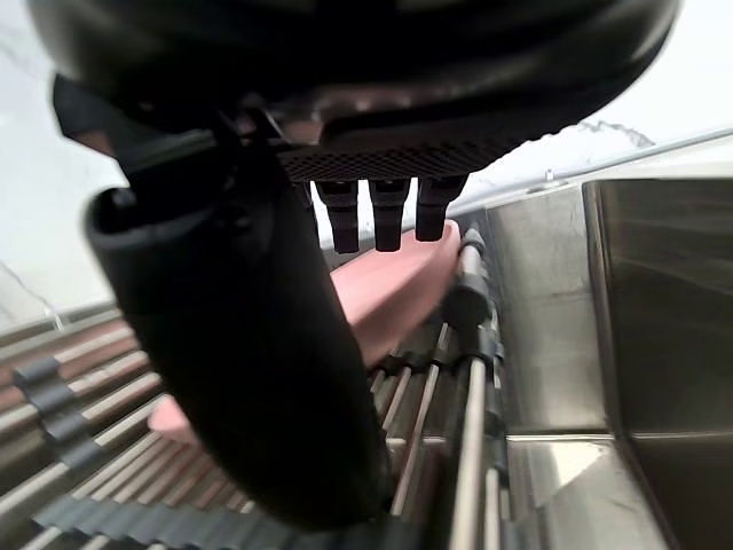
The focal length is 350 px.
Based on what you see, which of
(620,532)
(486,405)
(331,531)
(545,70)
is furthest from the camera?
(620,532)

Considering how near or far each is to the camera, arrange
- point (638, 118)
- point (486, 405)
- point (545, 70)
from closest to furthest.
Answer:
point (545, 70), point (486, 405), point (638, 118)

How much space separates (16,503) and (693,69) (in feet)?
1.773

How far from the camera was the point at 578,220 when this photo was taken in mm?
220

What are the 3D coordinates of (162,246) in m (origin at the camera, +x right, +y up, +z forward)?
(-0.027, 0.004, 0.045)

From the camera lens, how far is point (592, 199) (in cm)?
21.2

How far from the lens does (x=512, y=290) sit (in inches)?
9.58

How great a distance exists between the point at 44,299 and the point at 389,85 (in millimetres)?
942

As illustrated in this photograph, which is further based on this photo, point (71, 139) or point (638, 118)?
point (638, 118)

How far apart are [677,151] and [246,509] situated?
420 mm

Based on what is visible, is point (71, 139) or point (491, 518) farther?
point (491, 518)

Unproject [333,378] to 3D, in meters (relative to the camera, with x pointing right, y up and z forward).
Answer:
(-0.007, -0.018, 0.064)

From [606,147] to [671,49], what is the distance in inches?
3.68

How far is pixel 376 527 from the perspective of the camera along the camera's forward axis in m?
0.078

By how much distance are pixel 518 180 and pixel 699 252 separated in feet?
0.655

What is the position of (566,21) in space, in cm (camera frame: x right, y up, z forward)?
(2.3, 3.1, 4.1)

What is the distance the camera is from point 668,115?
309 millimetres

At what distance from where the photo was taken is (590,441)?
253mm

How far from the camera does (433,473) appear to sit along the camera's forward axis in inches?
3.65

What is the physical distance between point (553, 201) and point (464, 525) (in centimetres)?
20.7

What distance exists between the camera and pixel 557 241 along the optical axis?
0.227 metres

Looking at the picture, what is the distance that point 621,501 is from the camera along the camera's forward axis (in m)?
0.213

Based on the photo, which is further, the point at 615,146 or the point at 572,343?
the point at 615,146
